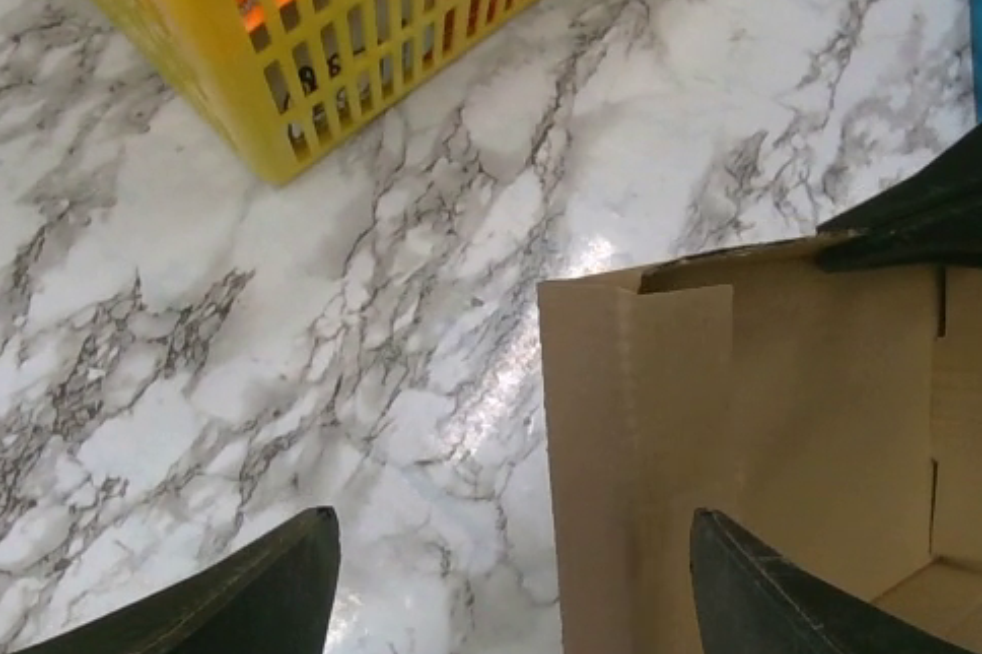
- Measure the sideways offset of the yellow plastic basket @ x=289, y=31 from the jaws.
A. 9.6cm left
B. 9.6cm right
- A
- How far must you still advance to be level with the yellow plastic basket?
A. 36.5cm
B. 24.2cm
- B
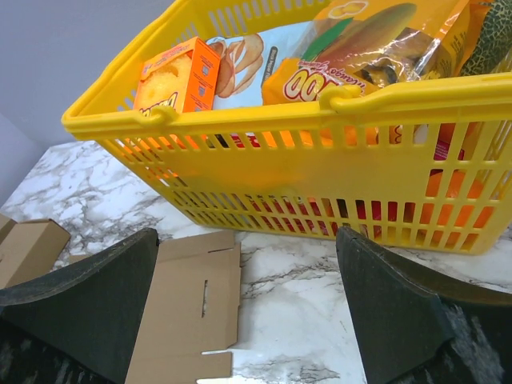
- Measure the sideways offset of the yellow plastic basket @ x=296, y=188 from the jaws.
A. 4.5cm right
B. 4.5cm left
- A
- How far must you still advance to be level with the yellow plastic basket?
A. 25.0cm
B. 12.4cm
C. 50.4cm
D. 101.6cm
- B
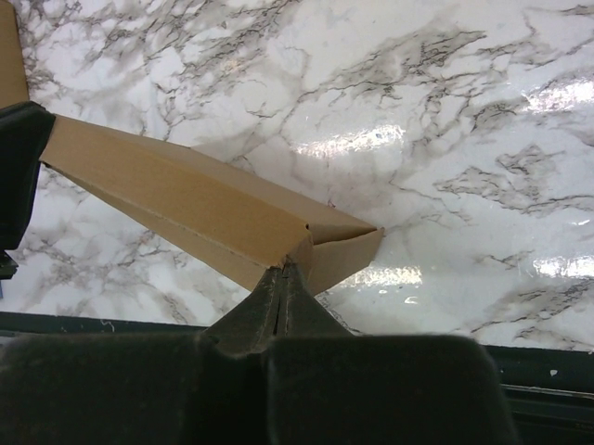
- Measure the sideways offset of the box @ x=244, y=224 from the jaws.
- 1.9cm left.
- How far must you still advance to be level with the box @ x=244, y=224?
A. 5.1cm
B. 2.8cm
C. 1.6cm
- B
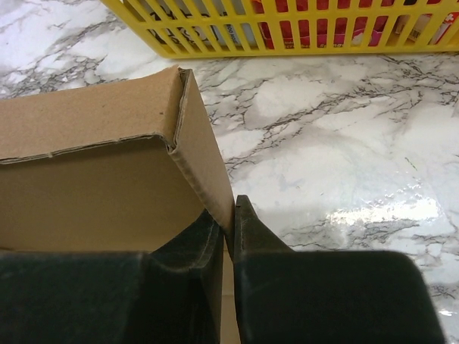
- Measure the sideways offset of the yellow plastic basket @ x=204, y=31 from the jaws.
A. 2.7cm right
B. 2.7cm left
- B
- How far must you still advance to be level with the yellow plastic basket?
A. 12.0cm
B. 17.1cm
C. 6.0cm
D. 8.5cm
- B
